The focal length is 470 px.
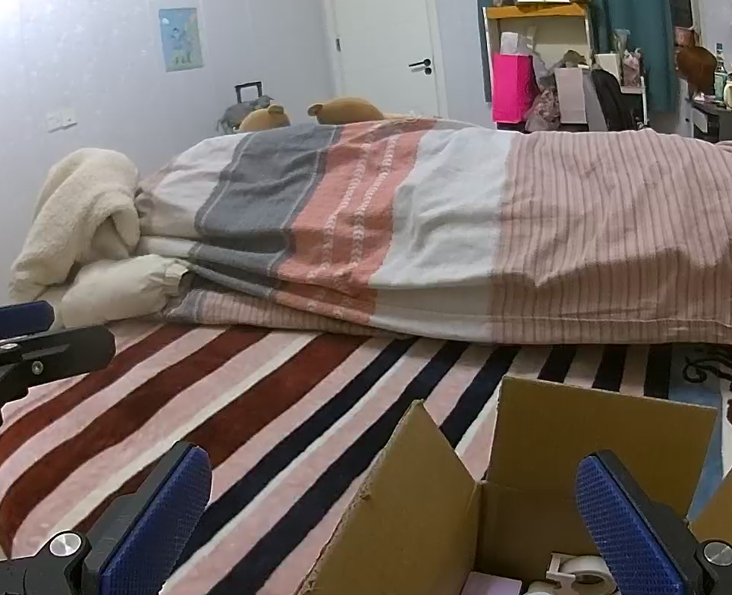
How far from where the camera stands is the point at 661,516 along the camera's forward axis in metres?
0.073

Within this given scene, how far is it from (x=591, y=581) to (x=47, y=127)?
255.9 centimetres

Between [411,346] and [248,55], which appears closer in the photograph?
[411,346]

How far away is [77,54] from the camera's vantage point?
1.829 meters

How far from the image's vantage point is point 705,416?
0.195m

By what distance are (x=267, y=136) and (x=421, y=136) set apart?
28.9 centimetres

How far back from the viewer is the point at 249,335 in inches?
27.27

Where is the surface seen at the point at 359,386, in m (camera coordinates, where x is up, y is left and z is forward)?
(-0.106, 0.008, 0.552)

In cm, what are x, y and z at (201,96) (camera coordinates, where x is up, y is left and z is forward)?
(121.7, 99.7, 250.9)

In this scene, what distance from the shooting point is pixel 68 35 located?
1750mm

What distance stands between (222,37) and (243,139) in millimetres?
2251

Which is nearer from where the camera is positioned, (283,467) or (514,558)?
(514,558)

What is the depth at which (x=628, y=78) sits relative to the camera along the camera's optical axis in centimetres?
204.7

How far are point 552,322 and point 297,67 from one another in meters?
3.143

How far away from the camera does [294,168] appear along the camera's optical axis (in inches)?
30.14

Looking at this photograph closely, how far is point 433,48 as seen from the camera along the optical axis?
112.65 inches

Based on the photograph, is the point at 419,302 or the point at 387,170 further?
the point at 387,170

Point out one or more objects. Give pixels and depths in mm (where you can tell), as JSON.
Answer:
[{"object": "tape roll", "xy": [583, 570], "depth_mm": 230}, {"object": "open cardboard box", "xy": [601, 439]}]
